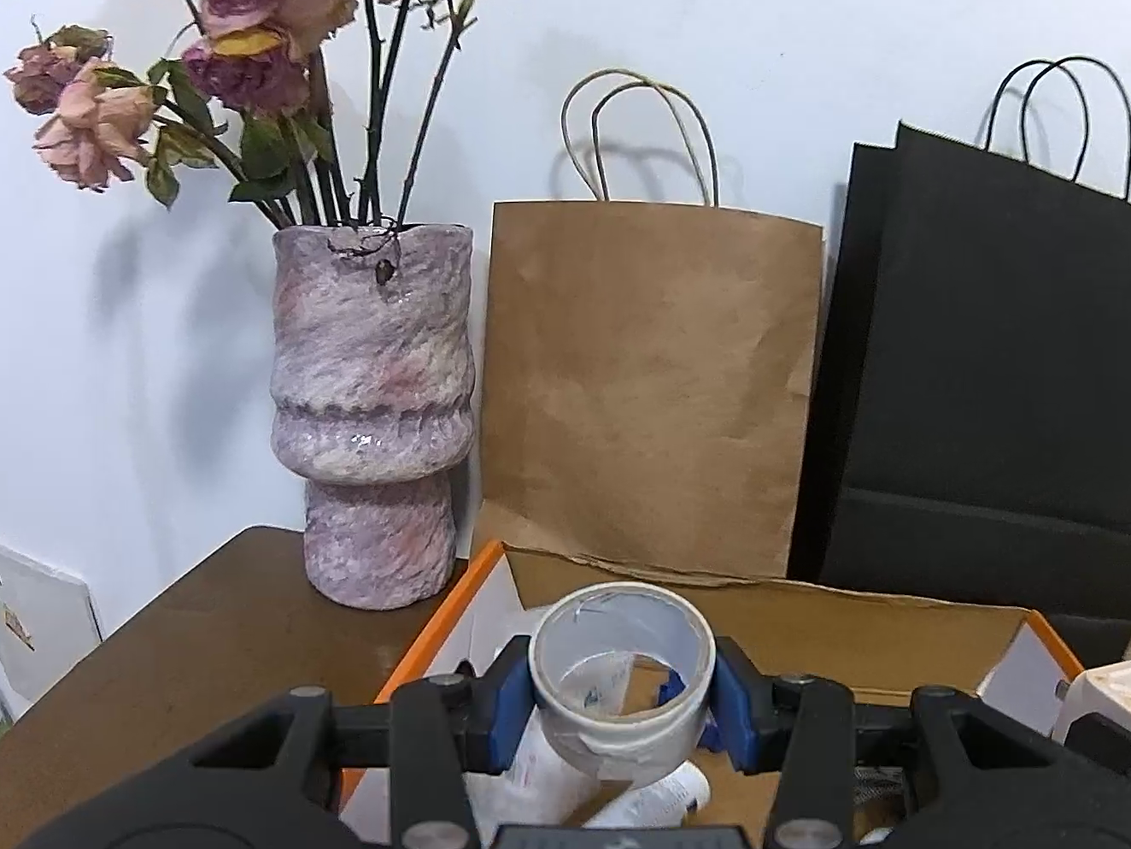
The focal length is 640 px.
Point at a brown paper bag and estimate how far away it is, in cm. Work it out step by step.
Position in the image: (649, 339)
Edge pixels: (488, 302), (814, 338)
Size in the image = √((814 - 488)² + (338 - 302)²) = 328 px
Physical size ≈ 20.3 cm
Depth = focal length · physical size / size in the image = 640 · 20.3 / 328 = 39.6 cm
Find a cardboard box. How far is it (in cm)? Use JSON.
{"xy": [886, 647], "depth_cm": 34.9}
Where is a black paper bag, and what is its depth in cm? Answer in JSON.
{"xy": [1019, 342], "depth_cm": 29.3}
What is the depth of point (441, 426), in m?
0.366
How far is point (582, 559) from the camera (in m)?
0.353
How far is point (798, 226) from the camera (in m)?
0.341
